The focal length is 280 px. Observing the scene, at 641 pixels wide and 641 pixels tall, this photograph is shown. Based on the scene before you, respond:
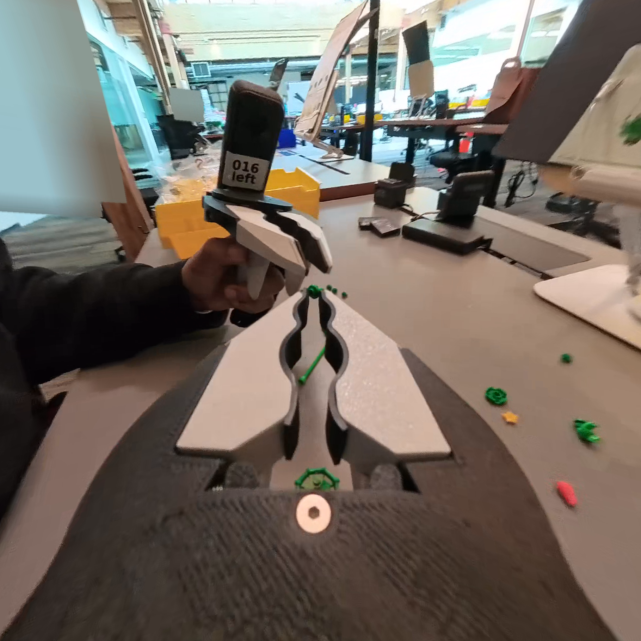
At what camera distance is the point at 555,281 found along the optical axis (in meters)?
0.38

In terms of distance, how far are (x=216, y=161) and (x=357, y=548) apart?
70.6 centimetres

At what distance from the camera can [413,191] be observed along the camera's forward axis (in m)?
0.81

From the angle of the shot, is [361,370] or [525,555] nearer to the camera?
[525,555]

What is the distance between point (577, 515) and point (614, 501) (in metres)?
0.03

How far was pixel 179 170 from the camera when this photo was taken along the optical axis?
0.58m

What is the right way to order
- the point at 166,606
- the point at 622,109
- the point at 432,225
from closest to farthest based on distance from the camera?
the point at 166,606 < the point at 622,109 < the point at 432,225

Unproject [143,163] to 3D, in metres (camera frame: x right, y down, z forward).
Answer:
(-3.105, -2.765, 4.866)

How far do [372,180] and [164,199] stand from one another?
0.58 metres

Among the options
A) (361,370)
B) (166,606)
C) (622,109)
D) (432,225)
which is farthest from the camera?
(432,225)

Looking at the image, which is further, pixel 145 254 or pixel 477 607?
pixel 145 254

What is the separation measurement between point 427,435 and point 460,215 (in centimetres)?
65.4

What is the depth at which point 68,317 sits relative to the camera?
0.29 metres

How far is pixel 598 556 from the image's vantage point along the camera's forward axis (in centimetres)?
16.1

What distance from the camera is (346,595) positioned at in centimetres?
4.2

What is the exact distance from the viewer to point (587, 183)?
0.900 feet

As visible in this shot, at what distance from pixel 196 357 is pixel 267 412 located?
0.869 ft

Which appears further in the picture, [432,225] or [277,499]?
[432,225]

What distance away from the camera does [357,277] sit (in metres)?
0.43

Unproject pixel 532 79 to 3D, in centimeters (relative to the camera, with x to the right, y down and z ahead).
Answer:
(123.6, -141.4, 166.1)

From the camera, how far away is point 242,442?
65mm

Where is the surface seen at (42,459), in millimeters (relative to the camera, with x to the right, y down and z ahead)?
(-221, 109, 222)

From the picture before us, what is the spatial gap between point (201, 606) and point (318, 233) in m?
0.19
